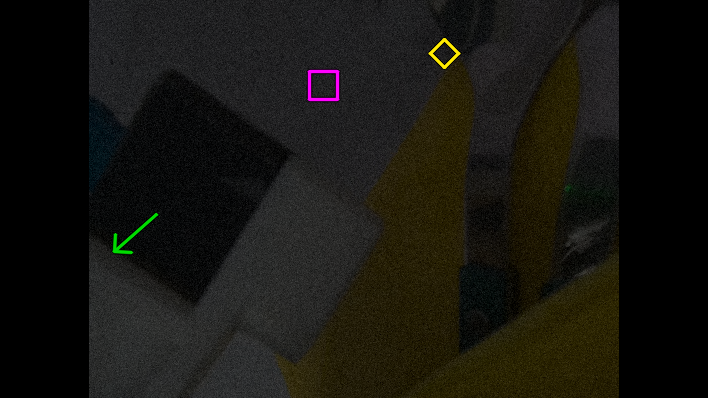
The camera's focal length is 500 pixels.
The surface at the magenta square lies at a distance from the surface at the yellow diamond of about 0.050 m.
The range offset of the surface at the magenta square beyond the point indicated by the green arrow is 0.076 m.
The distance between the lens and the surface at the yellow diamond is 0.125 m.
